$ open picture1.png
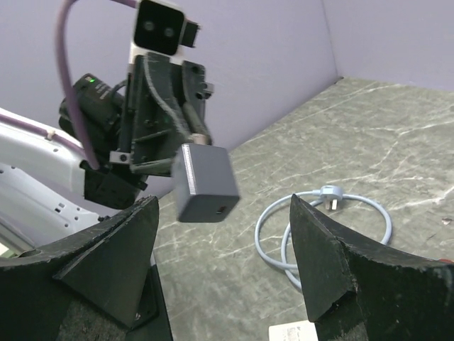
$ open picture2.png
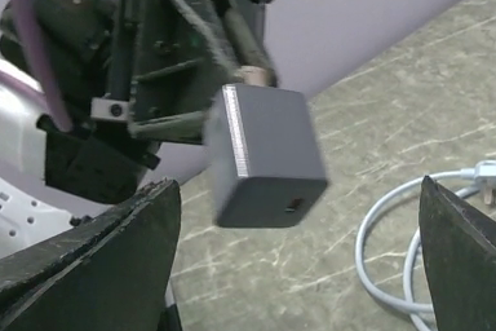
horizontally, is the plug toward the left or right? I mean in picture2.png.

right

